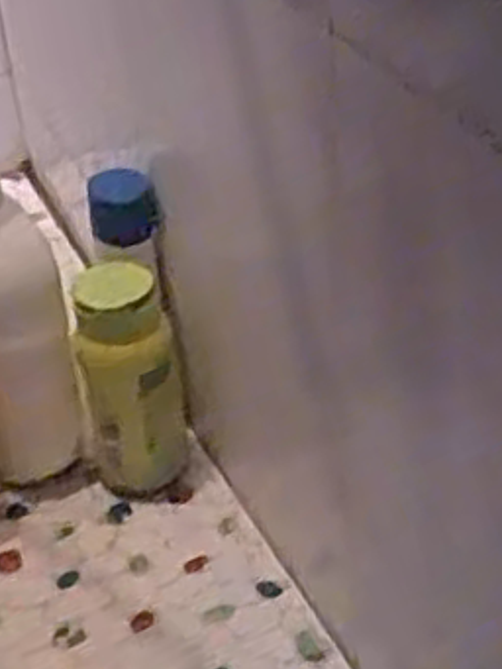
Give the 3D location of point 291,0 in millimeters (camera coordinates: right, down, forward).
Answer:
(17, -136, 503)

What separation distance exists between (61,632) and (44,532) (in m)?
0.080

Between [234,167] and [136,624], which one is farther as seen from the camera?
[136,624]

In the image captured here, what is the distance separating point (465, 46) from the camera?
39.2 centimetres

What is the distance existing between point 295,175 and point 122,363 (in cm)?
23.7

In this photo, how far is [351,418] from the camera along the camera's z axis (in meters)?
0.568

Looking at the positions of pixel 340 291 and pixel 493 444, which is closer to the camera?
pixel 493 444

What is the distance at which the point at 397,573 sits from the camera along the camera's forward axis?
574mm

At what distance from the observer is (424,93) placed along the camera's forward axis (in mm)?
426

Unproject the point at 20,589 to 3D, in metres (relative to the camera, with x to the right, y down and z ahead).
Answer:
(-0.139, 0.154, 0.753)

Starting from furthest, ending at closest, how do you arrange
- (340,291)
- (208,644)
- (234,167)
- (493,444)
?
(208,644)
(234,167)
(340,291)
(493,444)

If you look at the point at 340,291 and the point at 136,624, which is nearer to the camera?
the point at 340,291

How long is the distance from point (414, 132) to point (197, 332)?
1.170ft

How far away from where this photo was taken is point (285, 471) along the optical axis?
2.287 feet

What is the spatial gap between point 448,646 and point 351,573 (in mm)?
112

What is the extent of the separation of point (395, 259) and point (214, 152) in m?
0.183

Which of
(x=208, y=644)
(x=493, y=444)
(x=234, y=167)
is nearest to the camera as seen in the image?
(x=493, y=444)

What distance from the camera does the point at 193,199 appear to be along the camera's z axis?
692 millimetres

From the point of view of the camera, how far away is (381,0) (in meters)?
0.436

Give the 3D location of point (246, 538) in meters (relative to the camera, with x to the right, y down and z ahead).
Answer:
(-0.003, 0.129, 0.780)

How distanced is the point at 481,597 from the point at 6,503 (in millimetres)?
398

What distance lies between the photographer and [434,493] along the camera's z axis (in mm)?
509

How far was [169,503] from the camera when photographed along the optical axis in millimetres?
806
